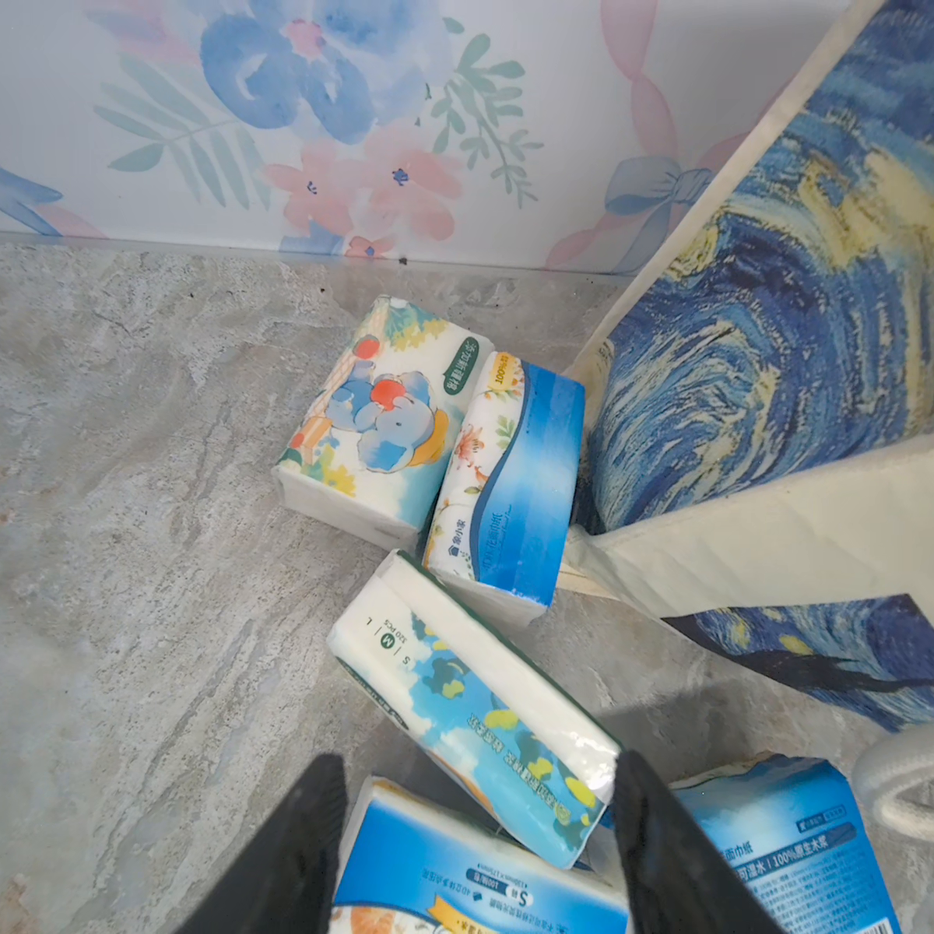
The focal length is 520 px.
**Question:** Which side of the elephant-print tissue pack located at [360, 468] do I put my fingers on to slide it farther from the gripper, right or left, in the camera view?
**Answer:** right

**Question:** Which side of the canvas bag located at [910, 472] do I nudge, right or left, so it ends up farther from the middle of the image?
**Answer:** left

